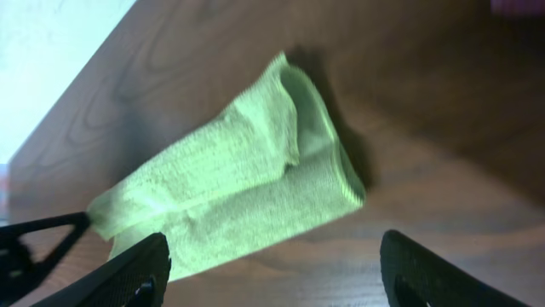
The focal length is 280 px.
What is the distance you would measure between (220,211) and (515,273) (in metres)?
0.17

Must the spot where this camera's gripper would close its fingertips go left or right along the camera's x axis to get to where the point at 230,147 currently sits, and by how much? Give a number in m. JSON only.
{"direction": "left", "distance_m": 0.029}

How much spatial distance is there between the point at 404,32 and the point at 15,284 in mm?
343

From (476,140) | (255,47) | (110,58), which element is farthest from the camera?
(110,58)

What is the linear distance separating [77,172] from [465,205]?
525 millimetres

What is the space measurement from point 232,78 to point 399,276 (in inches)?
7.91

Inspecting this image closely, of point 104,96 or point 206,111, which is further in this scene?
point 104,96

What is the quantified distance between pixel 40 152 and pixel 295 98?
677 mm

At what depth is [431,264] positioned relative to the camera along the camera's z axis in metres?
0.07

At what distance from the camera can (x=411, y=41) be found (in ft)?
0.49

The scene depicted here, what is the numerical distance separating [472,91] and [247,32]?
0.549ft

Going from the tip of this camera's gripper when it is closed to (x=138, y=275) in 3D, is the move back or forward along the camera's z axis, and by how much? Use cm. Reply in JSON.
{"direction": "back", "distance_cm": 1.8}

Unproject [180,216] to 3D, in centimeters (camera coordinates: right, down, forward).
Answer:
(-8.2, 5.8, 25.2)

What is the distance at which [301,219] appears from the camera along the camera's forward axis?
0.572 ft

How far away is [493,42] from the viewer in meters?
0.13

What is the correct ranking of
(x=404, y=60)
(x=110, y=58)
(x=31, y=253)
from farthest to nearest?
(x=110, y=58)
(x=31, y=253)
(x=404, y=60)

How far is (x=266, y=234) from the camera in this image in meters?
0.19

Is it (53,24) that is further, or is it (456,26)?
(53,24)

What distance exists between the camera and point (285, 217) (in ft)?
0.59

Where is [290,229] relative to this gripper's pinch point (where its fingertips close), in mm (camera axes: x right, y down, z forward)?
(14, 16, 85)

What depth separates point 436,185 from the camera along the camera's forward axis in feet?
0.46

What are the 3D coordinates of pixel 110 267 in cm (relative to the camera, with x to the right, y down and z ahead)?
(-4.1, 3.0, 7.0)

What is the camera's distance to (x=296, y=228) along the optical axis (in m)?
0.18

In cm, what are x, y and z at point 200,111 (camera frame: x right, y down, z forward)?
(-6.6, -3.9, 26.2)

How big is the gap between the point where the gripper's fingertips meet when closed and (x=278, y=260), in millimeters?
110

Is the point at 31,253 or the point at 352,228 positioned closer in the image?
the point at 352,228

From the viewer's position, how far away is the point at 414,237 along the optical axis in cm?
14.4
